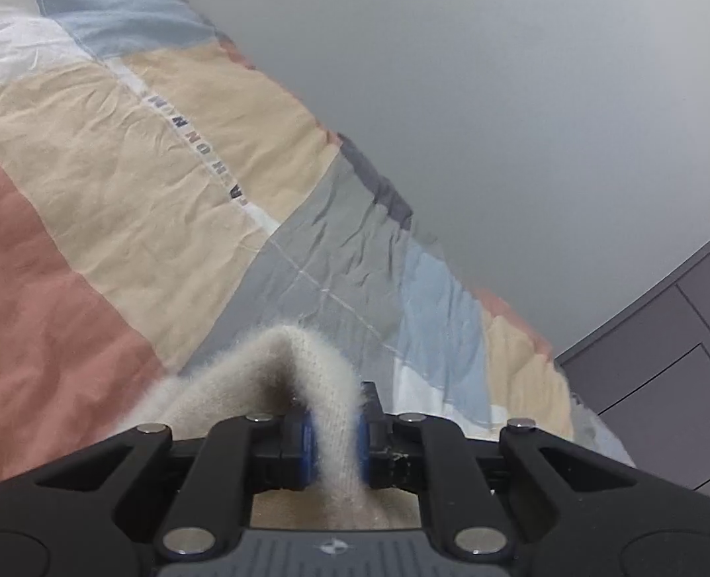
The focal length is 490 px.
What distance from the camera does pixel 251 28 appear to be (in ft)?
4.712

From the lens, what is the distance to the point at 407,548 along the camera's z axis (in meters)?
0.059

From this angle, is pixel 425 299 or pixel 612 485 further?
pixel 425 299

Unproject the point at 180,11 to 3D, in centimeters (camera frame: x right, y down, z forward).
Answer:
(-23.1, -36.9, 55.7)

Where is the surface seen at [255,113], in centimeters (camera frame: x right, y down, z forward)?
(-11.4, -20.2, 54.0)

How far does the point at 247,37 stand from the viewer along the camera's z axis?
4.770ft

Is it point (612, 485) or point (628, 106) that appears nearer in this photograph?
point (612, 485)

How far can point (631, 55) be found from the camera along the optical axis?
131.4 centimetres

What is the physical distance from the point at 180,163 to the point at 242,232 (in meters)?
0.080

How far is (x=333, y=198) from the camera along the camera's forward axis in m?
0.575

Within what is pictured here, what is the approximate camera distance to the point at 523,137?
1.517m

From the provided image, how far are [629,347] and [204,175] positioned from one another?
1.740m

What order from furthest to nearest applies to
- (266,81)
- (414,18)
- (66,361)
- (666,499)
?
1. (414,18)
2. (266,81)
3. (66,361)
4. (666,499)

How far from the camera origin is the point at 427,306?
1.932 feet

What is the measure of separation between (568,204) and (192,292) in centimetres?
157.2

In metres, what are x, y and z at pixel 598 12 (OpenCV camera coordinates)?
(0.790, -0.874, 1.269)

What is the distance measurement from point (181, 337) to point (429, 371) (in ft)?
0.920

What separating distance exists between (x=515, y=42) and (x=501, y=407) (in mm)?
1266

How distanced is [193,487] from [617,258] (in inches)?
74.95

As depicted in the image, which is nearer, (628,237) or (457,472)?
(457,472)

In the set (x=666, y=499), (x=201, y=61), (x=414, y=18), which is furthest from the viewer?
(x=414, y=18)

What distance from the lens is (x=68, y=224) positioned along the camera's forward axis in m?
0.261

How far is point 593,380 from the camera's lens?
1700 mm
